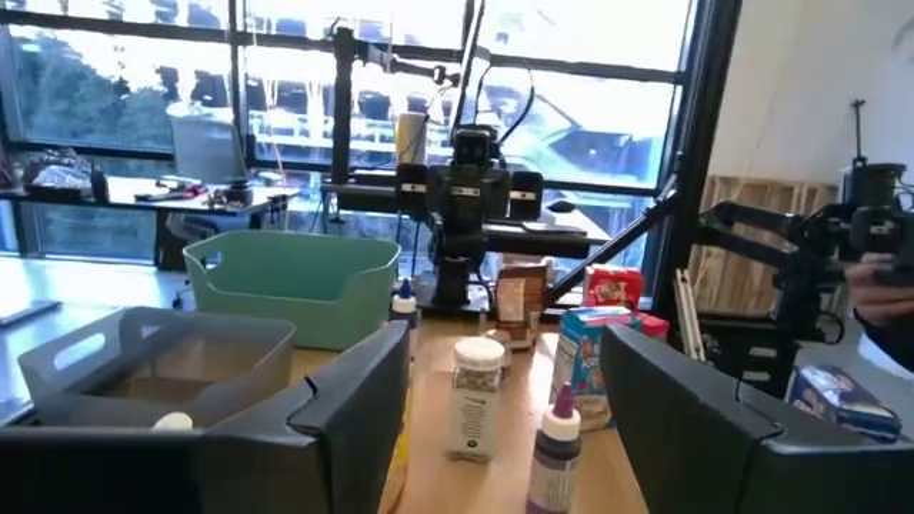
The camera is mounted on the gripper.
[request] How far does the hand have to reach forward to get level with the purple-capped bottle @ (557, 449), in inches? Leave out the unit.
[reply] 7
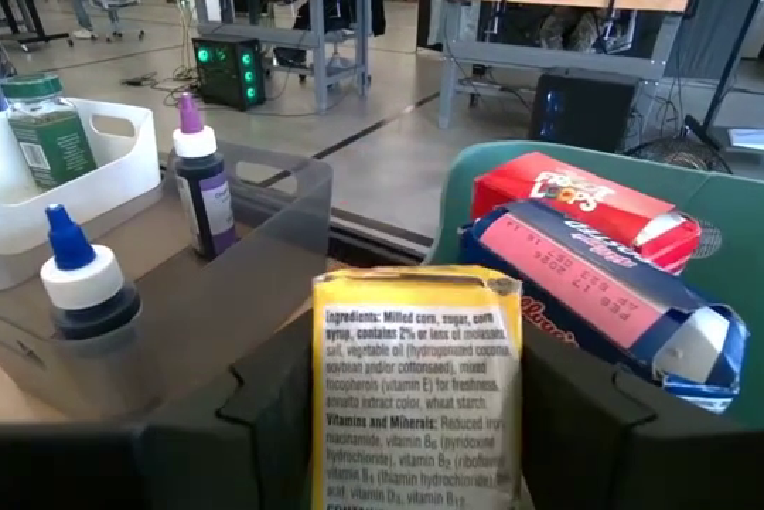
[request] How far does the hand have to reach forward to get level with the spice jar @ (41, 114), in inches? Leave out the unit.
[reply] 13
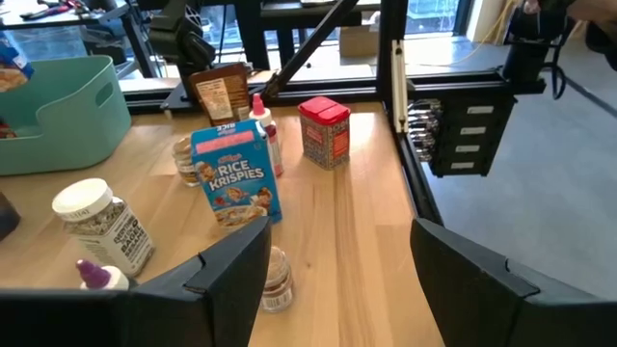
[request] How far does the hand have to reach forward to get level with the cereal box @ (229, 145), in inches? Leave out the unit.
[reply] 8
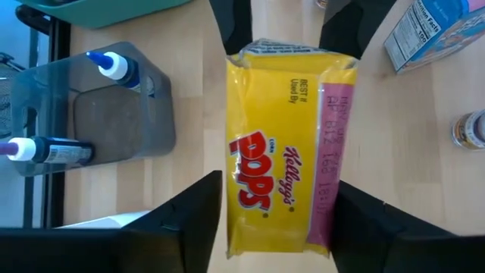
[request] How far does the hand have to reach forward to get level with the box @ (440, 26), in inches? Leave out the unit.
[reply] 4
